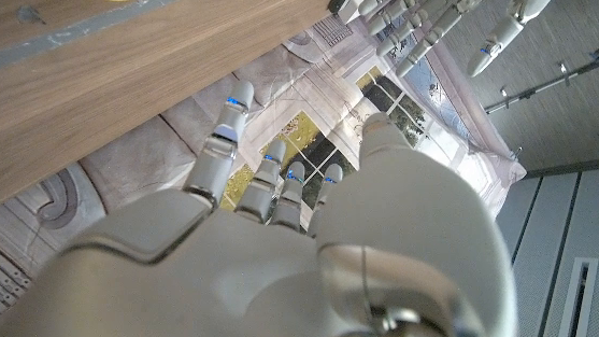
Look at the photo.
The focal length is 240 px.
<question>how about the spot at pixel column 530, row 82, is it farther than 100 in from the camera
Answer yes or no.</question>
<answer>No.</answer>
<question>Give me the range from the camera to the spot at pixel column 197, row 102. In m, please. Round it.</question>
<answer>0.52</answer>
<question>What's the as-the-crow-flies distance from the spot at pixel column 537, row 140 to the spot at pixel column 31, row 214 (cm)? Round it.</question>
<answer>252</answer>
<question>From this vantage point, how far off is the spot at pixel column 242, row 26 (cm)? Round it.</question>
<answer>43</answer>
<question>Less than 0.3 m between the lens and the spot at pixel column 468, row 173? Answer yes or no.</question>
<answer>No.</answer>
